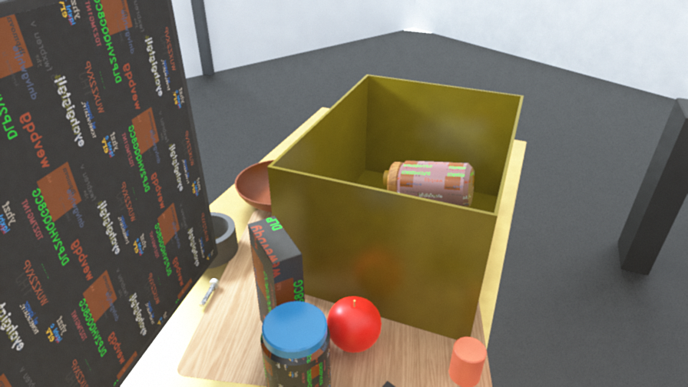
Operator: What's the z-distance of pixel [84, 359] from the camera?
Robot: About 439 mm.
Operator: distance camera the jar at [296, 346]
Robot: About 500 mm.
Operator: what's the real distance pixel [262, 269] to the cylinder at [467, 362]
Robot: About 275 mm.
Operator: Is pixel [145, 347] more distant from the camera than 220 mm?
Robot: Yes.
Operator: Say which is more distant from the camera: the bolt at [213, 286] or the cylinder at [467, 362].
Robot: The bolt.
